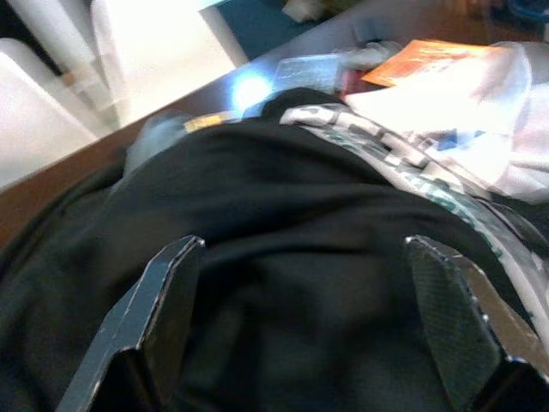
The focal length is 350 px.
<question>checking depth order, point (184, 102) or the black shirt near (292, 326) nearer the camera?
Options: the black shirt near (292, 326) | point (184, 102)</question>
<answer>the black shirt near (292, 326)</answer>
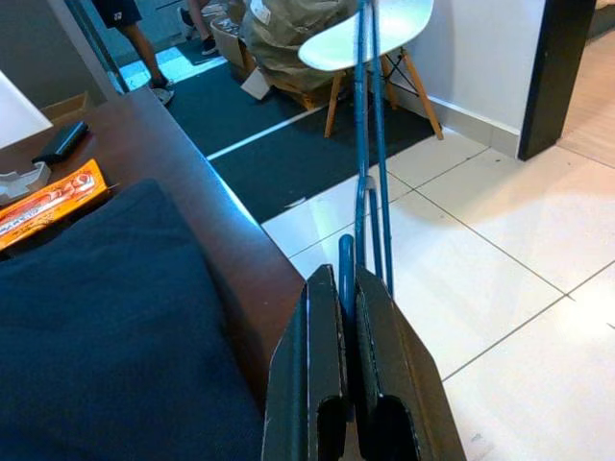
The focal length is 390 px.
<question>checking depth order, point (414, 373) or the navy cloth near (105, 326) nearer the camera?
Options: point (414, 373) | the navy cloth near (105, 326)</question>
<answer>point (414, 373)</answer>
